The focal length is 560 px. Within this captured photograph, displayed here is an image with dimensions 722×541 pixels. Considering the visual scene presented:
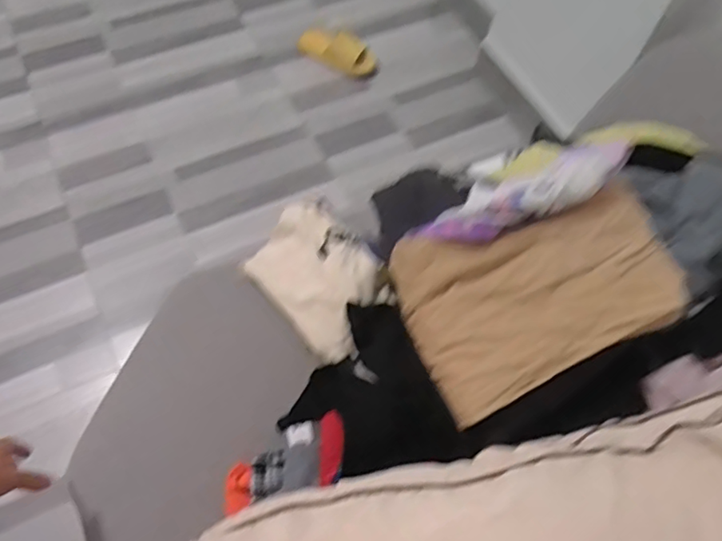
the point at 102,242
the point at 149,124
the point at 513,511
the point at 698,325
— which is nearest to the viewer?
the point at 513,511

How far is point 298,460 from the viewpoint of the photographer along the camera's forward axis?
55.6 centimetres

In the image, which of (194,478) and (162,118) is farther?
(162,118)

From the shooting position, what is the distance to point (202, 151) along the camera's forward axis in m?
1.387

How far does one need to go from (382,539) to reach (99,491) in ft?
1.467

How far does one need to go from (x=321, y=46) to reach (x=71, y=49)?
711 mm

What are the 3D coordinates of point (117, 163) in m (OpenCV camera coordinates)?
(-0.593, -0.259, 1.356)

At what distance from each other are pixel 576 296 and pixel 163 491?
52.1 cm

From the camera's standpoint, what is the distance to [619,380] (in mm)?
583

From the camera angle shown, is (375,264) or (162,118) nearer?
(375,264)

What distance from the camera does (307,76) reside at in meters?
1.551

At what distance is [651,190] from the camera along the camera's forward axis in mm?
683

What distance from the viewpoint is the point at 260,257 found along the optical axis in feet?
2.566

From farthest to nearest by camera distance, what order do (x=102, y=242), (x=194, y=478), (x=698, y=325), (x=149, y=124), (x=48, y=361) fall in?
(x=149, y=124) → (x=102, y=242) → (x=48, y=361) → (x=194, y=478) → (x=698, y=325)

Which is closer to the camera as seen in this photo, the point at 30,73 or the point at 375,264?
the point at 375,264

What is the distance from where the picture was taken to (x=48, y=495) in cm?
99.9

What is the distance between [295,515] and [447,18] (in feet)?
5.738

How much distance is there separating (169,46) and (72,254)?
702mm

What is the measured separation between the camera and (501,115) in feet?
5.008

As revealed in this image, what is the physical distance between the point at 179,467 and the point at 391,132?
3.399 ft

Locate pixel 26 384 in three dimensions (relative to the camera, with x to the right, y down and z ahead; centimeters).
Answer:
(-66.5, 22.6, 111.0)

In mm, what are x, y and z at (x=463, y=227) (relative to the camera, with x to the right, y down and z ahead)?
(98, -41, 534)

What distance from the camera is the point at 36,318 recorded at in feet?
3.842
